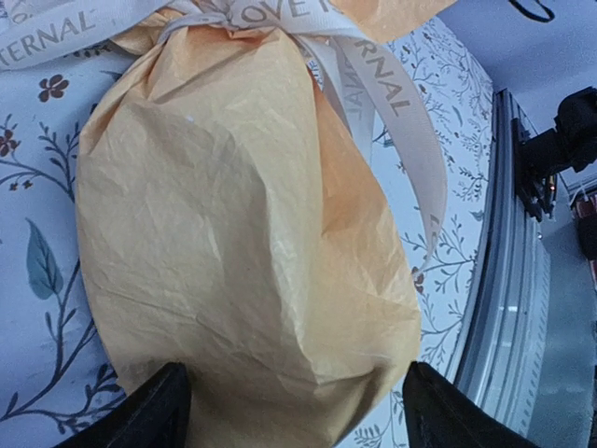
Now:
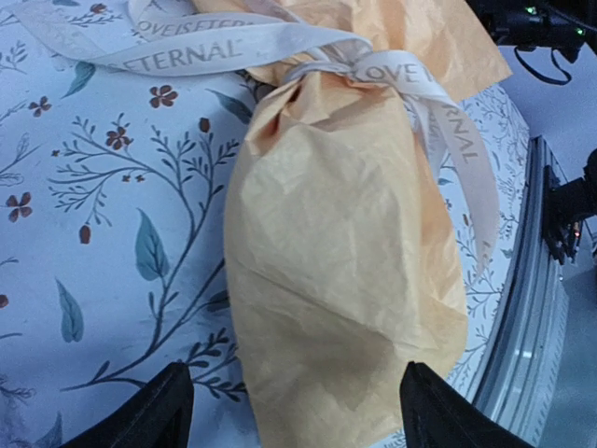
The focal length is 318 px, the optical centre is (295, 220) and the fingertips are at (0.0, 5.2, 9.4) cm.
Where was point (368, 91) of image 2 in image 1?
[253, 39]
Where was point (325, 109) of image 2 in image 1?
[184, 74]
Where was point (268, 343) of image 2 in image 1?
[149, 366]
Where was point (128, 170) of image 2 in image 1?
[15, 177]
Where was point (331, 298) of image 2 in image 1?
[202, 311]
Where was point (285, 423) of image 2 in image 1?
out of view
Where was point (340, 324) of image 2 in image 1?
[216, 342]
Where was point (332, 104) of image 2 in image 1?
[199, 65]
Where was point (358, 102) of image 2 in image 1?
[233, 56]
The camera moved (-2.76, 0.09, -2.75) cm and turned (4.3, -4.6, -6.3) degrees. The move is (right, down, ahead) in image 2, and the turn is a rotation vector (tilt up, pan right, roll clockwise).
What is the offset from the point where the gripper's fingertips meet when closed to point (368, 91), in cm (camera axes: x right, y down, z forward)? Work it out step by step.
Same point in image 1: (253, 39)
Lens distortion: too large to triangulate
Estimated depth ~ 13.3 cm
Right of the camera ~ 3.3 cm
Down from the camera ~ -5.8 cm
From the fingertips = (right, down, depth) - fingertips = (3.3, -5.8, 13.3) - (0.0, 5.2, 9.4) = (3.3, -11.0, 3.9) cm
If I closed now, would that point be between the fingertips? no
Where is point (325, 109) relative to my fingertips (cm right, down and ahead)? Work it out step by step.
Same point in image 1: (184, 74)
Lens distortion: too large to triangulate
Estimated depth ~ 12.1 cm
Right of the camera ~ 1.2 cm
Down from the camera ~ -4.4 cm
From the fingertips = (right, down, depth) - fingertips = (1.2, -4.4, 12.1) - (0.0, 5.2, 9.4) = (1.2, -9.6, 2.7) cm
If I closed now, would that point be between the fingertips? no
